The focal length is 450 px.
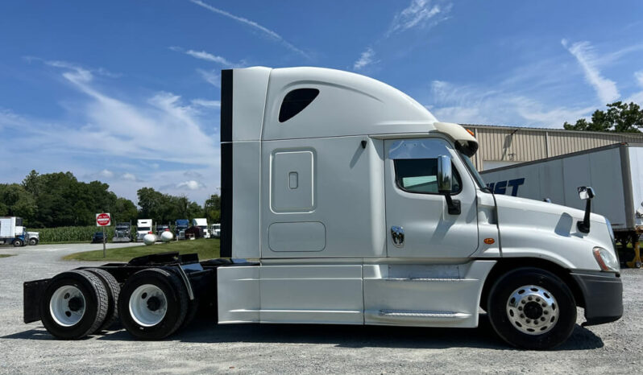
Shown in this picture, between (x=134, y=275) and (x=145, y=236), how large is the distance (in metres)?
6.26

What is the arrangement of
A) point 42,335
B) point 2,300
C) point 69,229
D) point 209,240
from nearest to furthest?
point 42,335 → point 2,300 → point 209,240 → point 69,229

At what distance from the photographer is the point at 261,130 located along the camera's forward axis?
5.91 meters

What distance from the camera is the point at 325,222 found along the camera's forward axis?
18.3 feet

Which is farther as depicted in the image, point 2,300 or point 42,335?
point 2,300

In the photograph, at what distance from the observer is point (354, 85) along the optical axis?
5.77m

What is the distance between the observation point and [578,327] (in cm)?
627

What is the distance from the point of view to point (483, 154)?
25344 millimetres

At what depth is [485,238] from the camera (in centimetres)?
524

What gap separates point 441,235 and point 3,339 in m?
6.07

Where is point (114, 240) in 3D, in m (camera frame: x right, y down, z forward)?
(-24.03, 6.14, 52.75)

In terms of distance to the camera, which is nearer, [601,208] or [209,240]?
[601,208]

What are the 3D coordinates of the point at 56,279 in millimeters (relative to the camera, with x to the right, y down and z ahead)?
(-3687, 1285, 6320)

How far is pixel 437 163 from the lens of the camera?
201 inches

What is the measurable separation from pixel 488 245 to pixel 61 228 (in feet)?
241

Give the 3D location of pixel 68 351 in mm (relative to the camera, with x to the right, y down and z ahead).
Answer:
(-3094, 2009, 5559)

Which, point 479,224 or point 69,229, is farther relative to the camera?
point 69,229

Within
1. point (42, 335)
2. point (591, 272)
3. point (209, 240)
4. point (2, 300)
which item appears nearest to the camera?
point (591, 272)

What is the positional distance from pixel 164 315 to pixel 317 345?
207 centimetres

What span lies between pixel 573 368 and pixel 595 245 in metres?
1.48

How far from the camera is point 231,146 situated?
5.95 m

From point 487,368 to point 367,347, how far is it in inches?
57.4

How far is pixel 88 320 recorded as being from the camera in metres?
6.11
